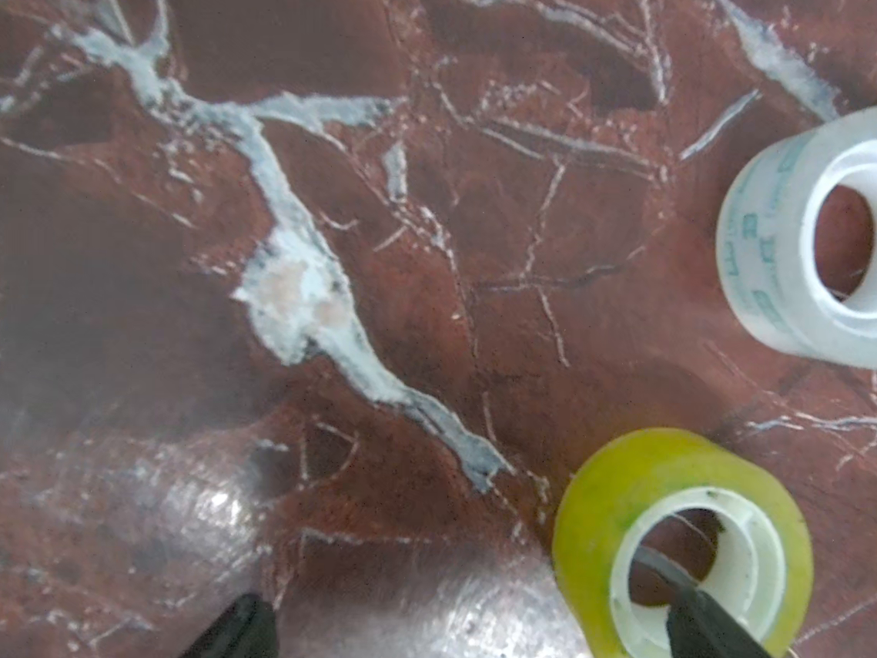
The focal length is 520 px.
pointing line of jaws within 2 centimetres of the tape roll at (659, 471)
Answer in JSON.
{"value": false}

